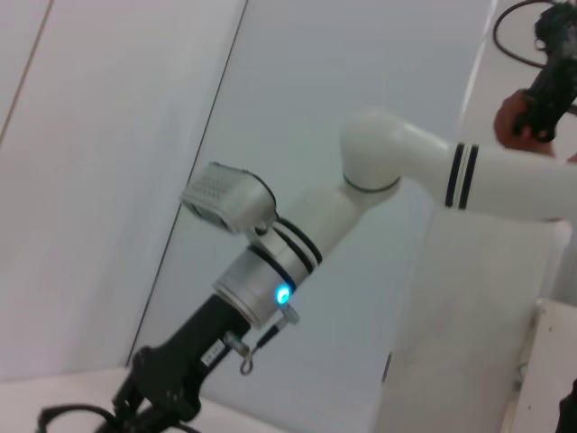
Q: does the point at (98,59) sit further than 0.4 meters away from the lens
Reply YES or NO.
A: YES.
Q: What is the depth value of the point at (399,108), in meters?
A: Approximately 0.871 meters.
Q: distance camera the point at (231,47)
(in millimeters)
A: Approximately 946 millimeters.
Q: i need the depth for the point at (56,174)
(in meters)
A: Approximately 0.631 meters.
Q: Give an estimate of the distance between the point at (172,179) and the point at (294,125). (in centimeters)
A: Approximately 21.6 centimeters.
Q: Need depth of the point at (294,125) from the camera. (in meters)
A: Approximately 0.902 meters.
